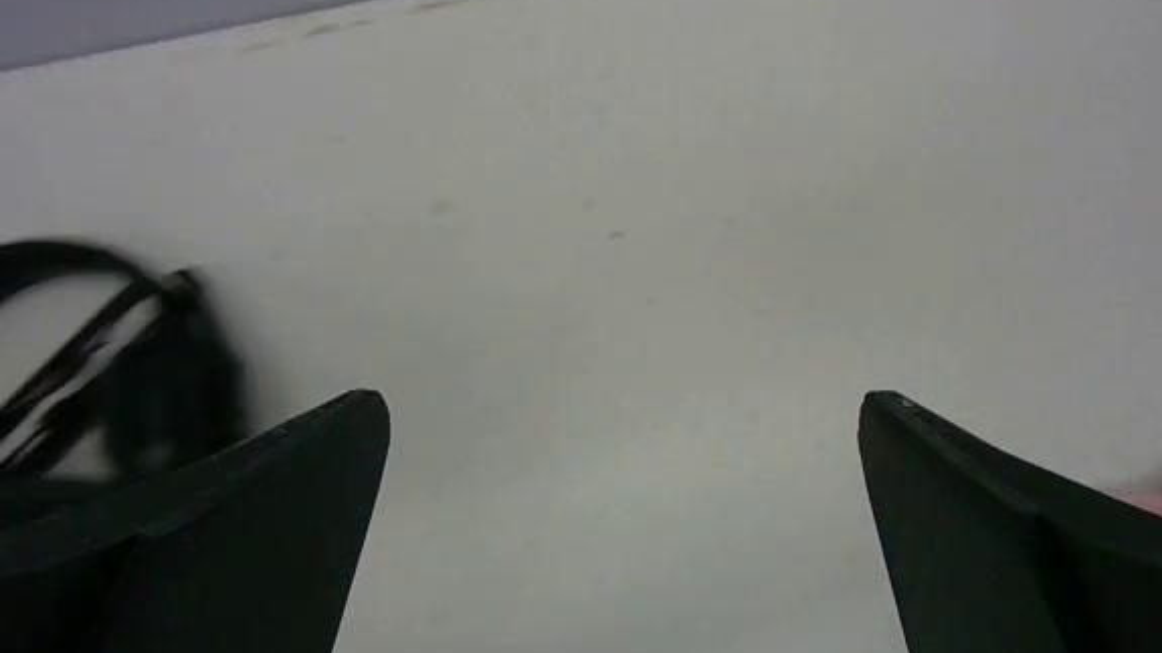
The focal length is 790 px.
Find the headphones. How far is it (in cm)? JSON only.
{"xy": [164, 401], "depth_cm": 37.2}
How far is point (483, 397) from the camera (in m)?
0.447
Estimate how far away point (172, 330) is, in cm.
40.0
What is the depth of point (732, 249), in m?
0.485
